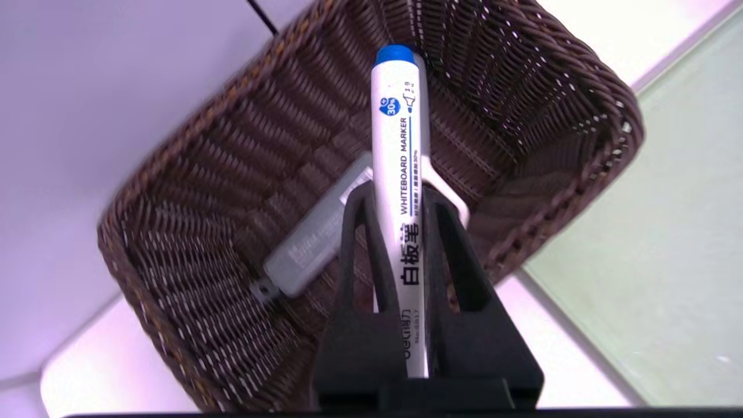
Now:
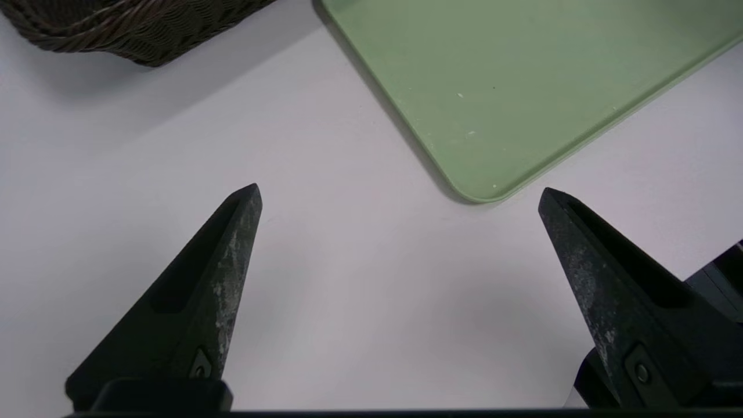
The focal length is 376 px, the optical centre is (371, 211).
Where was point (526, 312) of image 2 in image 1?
out of view
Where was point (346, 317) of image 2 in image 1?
out of view
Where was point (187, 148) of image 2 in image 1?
out of view
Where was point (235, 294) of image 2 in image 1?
on the gripper
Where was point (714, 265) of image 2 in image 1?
out of view
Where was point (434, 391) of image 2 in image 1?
out of view
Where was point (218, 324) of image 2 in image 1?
on the gripper
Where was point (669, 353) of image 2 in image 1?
on the gripper
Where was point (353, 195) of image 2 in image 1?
out of view
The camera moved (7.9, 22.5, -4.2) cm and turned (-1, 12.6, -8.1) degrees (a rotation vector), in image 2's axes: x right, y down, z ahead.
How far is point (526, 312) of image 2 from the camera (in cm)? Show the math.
Match in image 1: out of view, so can't triangulate
Depth by eye ≈ 31.0 cm
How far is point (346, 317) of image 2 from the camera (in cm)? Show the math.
Match in image 1: out of view, so can't triangulate
Depth by eye ≈ 31.0 cm
